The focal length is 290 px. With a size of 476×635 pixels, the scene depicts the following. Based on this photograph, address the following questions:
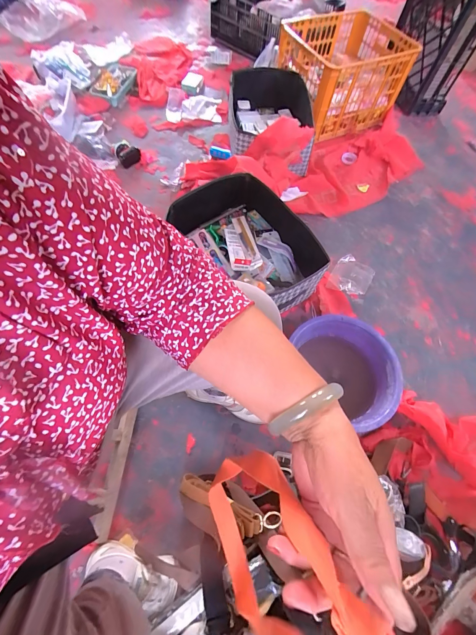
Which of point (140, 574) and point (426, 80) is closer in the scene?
point (140, 574)

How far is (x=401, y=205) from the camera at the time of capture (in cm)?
118.5

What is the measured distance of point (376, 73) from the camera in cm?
118.1

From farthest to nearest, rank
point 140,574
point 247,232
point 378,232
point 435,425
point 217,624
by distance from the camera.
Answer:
point 378,232 → point 247,232 → point 435,425 → point 140,574 → point 217,624

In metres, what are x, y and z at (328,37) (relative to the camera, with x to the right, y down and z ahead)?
(0.427, -1.316, 1.385)

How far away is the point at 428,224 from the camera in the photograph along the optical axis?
1.12 meters

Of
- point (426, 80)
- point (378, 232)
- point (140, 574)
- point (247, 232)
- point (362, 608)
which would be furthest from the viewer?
point (426, 80)

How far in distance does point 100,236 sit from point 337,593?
0.28m

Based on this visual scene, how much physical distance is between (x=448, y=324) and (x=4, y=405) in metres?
1.13

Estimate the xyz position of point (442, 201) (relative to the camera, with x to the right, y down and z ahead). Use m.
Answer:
(0.848, -0.481, 1.222)

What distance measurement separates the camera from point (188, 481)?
648 mm

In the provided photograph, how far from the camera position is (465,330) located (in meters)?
0.94

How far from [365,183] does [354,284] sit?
52.7 cm

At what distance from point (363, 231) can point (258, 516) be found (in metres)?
0.98

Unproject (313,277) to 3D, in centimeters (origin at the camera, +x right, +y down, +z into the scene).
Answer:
(19.7, -10.5, 77.4)

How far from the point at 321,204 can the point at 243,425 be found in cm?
88.1

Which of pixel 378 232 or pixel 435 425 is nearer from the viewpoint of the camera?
pixel 435 425

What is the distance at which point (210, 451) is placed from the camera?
2.394ft

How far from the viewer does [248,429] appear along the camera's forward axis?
747mm

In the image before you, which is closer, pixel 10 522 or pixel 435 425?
pixel 10 522

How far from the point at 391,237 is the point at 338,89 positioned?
66.2 cm

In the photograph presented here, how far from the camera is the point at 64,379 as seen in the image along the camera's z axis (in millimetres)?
232

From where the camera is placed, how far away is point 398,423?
79.1cm
